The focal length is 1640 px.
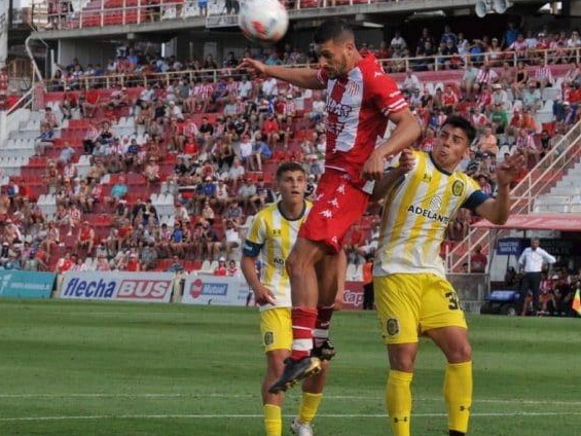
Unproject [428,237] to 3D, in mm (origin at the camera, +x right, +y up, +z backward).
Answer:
(935, -129, -11078)

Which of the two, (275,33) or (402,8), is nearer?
(275,33)

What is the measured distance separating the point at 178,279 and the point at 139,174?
10.8m

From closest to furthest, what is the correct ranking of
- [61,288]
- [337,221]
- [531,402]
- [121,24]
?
[337,221] < [531,402] < [61,288] < [121,24]

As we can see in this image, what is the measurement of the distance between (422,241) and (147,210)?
41716mm

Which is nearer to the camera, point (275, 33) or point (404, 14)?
point (275, 33)

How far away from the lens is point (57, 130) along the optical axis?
6166 cm

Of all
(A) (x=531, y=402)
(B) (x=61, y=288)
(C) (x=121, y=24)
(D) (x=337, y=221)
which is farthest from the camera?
(C) (x=121, y=24)

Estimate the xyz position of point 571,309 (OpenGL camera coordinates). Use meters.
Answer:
(6.68, -2.17, -38.74)

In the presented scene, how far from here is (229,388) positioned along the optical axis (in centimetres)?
1746

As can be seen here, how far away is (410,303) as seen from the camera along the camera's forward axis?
35.5 ft

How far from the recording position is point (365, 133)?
1143cm

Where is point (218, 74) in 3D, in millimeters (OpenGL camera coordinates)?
(-2649, 5282, -60346)

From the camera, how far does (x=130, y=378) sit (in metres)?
18.5

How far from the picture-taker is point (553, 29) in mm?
54800

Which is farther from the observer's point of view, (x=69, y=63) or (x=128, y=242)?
(x=69, y=63)

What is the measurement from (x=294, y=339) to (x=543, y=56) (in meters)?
40.1

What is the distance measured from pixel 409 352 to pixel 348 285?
32.4 m

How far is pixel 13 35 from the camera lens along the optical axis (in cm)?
7137

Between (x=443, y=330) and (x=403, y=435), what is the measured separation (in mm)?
841

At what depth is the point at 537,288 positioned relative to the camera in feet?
125

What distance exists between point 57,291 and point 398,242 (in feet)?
127

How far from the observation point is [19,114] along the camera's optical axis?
6422cm
